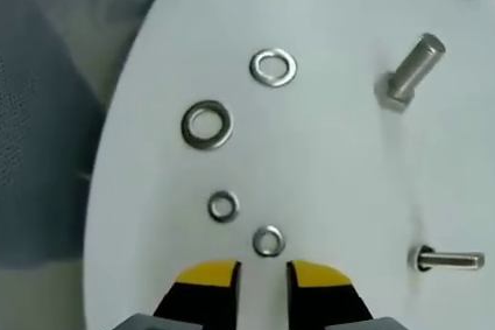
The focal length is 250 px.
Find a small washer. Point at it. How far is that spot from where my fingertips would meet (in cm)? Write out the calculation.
Where the fingertips would meet: at (262, 266), depth ≈ 12.5 cm
Small washer: at (271, 81), depth ≈ 17.1 cm
Forward = object depth - fingertip depth = 17.1 - 12.5 = 4.6 cm
Right of the fingertips ≈ 0.8 cm
Down from the fingertips ≈ -11.3 cm
Distance = √(forward² + right² + down²) = √(4.6² + 0.8² + (-11.3)²) = 12.2 cm
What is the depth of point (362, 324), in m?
0.055
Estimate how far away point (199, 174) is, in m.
0.150
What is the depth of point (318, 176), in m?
0.149
